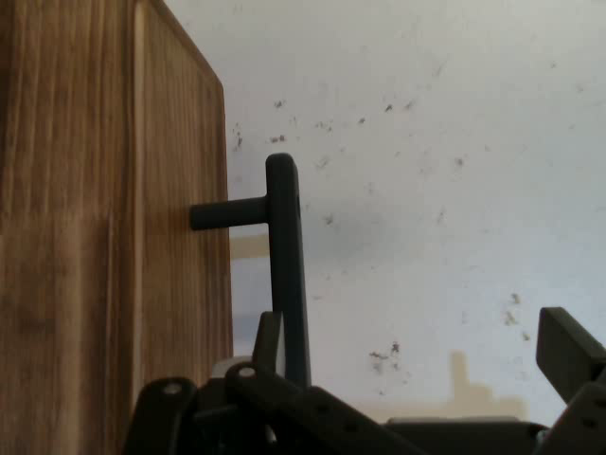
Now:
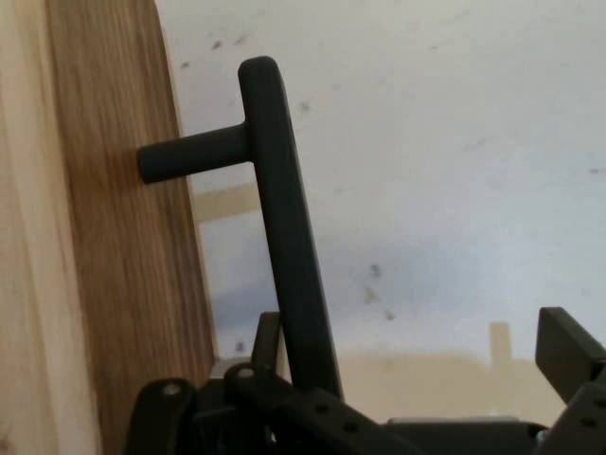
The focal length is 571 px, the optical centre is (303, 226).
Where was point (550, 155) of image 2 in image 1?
out of view
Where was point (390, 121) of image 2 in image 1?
[533, 180]
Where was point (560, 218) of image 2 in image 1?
out of view
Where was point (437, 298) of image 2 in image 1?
hidden
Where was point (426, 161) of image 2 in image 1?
[562, 215]
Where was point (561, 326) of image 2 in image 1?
on the gripper
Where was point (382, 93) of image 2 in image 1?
[527, 157]
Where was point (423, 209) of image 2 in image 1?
[557, 253]
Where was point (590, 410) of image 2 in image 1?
on the gripper
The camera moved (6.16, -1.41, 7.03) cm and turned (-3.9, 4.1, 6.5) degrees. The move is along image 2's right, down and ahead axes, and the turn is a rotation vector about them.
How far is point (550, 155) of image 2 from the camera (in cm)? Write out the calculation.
Match in image 1: out of view, so can't triangulate
Depth by eye ≈ 24.8 cm
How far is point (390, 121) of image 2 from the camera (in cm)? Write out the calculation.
Match in image 1: (533, 180)
Lens distortion: small
Without the rotation = (533, 180) rotated by (3.9, -4.1, -6.5) degrees = (480, 119)
Shift in x = 480 - 390 = 90 px
Pixels from centre = 480 - 303 = 177 px
Depth = (focal length · move right - pixels from centre · move ahead) / shift = (571 · 6.16 - 177 · 7.03) / 90 = (3517.36 - 1244.31) / 90 = 2273.05 / 90 = 25.3 cm
